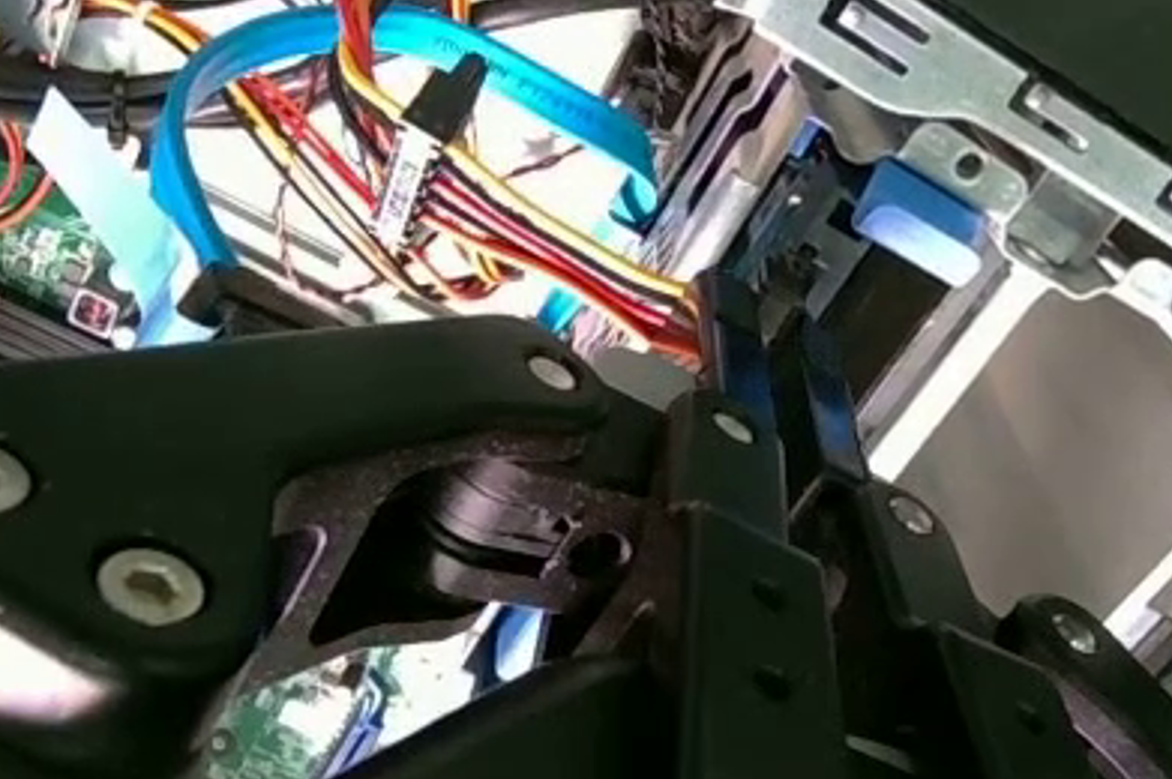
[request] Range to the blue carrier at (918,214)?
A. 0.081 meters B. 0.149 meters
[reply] B
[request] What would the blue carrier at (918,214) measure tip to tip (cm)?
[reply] 1.7 centimeters
